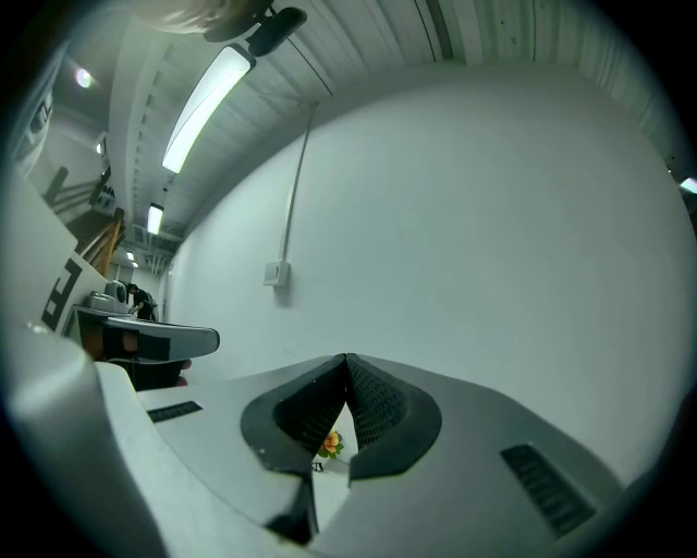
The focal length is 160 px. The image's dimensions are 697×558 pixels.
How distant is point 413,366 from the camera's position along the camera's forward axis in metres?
0.32

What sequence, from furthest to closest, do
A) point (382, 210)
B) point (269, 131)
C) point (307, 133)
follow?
point (269, 131)
point (307, 133)
point (382, 210)

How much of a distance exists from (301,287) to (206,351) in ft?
1.29

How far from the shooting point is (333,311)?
17.43 inches

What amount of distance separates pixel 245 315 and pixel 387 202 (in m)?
0.72

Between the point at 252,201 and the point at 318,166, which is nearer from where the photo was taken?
the point at 318,166

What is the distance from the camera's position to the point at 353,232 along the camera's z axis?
0.47m

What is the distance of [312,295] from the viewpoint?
49.0 centimetres

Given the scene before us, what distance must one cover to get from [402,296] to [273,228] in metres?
0.60

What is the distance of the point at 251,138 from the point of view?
107.4cm

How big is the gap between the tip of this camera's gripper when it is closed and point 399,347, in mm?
287

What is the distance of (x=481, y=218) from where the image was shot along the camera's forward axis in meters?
0.31

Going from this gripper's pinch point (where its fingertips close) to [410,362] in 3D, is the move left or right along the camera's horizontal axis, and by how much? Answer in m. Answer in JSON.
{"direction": "right", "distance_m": 0.144}

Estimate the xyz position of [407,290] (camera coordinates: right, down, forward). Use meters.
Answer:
(0.137, 0.033, 0.361)

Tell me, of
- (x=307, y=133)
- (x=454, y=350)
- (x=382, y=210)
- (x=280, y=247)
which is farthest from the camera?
(x=307, y=133)

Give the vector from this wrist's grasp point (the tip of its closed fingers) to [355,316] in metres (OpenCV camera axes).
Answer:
(0.027, 0.050, 0.303)

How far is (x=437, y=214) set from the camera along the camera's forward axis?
36.1 cm

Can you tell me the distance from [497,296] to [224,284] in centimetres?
115.9

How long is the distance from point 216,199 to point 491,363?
2293 millimetres

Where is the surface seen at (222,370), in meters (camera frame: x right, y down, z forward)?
(-0.681, 0.513, 0.697)

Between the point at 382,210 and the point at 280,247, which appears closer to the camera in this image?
the point at 382,210

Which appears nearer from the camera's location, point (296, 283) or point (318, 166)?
point (296, 283)

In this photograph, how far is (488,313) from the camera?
270mm

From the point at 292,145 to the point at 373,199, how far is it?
0.77 meters

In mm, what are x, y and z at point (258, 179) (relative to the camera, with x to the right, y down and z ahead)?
(-582, -633, 910)

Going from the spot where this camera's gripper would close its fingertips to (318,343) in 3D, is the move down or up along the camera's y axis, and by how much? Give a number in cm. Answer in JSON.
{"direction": "down", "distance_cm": 14.0}

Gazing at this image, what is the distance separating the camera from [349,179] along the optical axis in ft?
1.70
